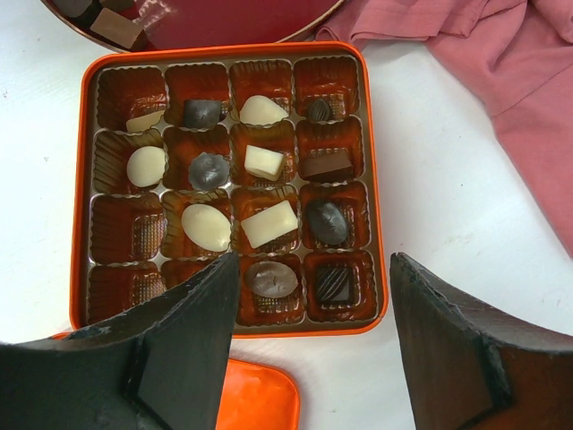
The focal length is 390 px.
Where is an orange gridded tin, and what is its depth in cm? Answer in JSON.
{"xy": [136, 255], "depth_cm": 26.2}
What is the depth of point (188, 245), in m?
0.27
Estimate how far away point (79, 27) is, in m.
0.29
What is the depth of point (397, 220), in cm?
28.7
